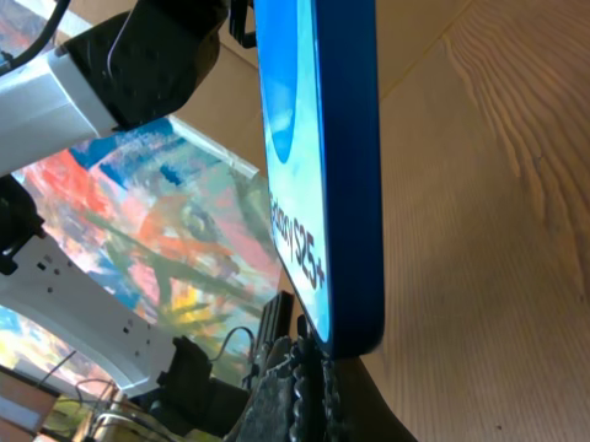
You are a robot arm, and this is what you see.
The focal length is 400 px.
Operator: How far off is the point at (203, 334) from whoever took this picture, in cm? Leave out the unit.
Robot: 145
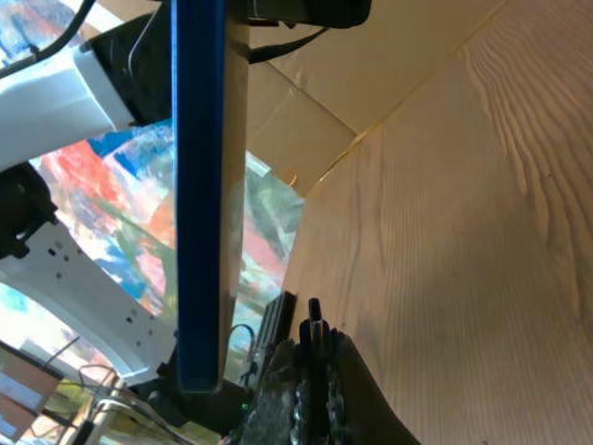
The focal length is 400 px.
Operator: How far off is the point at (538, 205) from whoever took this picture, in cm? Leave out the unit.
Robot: 35
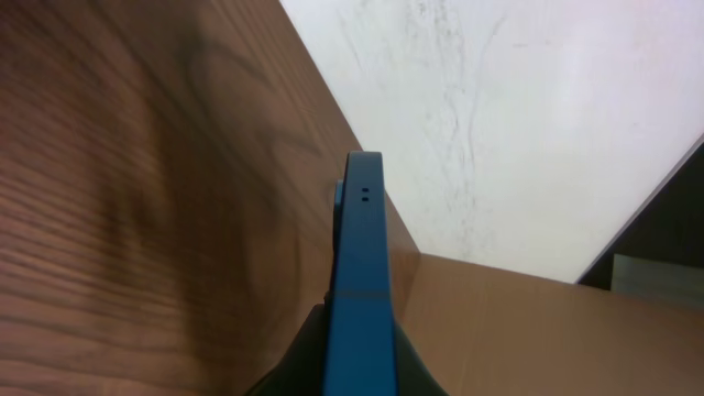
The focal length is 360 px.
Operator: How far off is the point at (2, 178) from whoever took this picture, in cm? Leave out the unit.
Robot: 17
